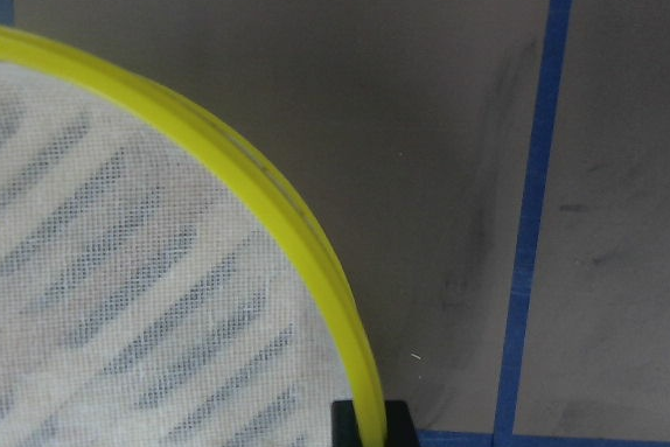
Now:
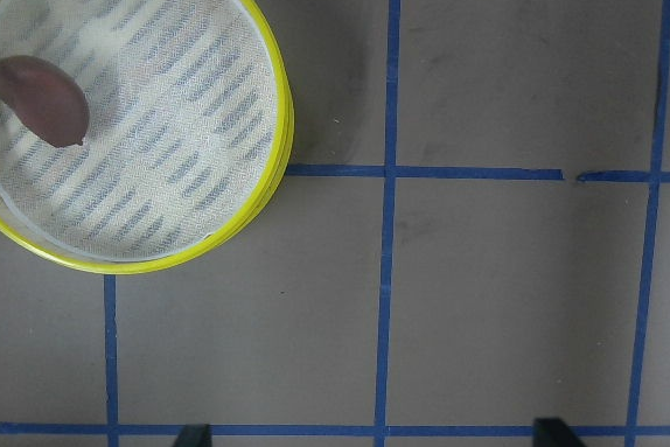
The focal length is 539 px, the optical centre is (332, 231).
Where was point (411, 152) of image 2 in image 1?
[541, 413]
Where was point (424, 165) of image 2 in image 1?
[561, 434]
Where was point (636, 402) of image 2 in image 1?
out of view
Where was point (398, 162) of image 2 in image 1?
[517, 430]
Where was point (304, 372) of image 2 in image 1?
out of view
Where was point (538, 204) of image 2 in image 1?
out of view
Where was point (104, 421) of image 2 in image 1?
out of view
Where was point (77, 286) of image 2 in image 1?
out of view
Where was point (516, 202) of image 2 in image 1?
out of view
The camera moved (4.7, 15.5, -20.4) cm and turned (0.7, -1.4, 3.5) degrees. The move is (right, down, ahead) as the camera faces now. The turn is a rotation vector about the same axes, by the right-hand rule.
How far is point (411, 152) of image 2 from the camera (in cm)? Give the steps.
Match in image 1: (541, 413)
Lens distortion: small
With the camera's turn undone = (541, 413) rotated by (-0.7, 1.4, -3.5) degrees = (568, 409)
Shift in y = 409 - 152 = 257 px
Pixels from centre = 409 - 231 = 178 px
Depth = (focal length * move down - pixels from centre * move ahead) / shift = (539 * 15.5 - 178 * (-20.4)) / 257 = (8354.5 - (-3631.2)) / 257 = 11985.7 / 257 = 46.6 cm
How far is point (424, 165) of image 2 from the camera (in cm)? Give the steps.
Match in image 1: (561, 434)
Lens distortion: small
With the camera's turn undone = (561, 434) rotated by (-0.7, 1.4, -3.5) degrees = (590, 429)
Shift in y = 429 - 165 = 264 px
Pixels from centre = 429 - 231 = 198 px
Depth = (focal length * move down - pixels from centre * move ahead) / shift = (539 * 15.5 - 198 * (-20.4)) / 264 = (8354.5 - (-4039.2)) / 264 = 12393.7 / 264 = 46.9 cm
